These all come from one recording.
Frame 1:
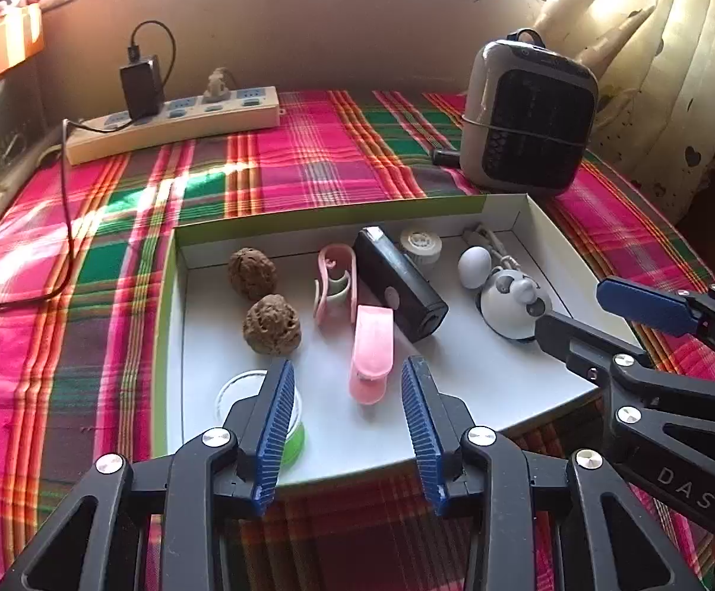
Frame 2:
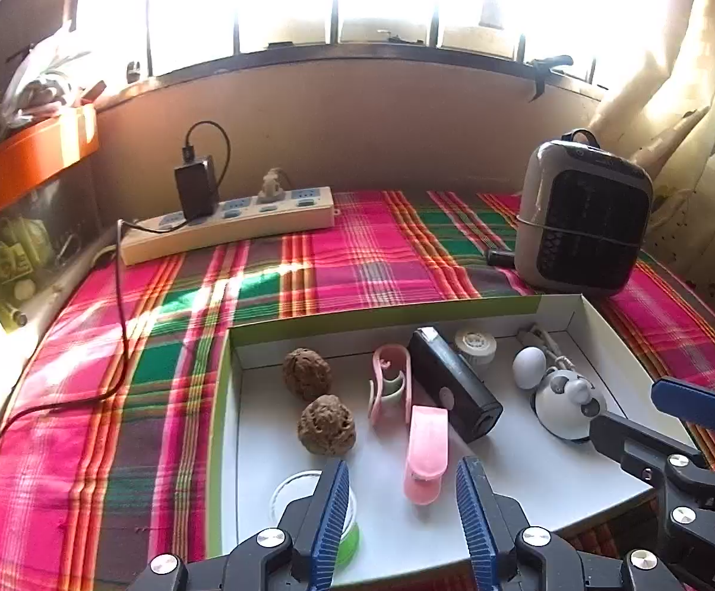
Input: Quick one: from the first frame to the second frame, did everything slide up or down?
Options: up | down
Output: down
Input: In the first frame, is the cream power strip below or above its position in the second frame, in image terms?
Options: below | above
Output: above
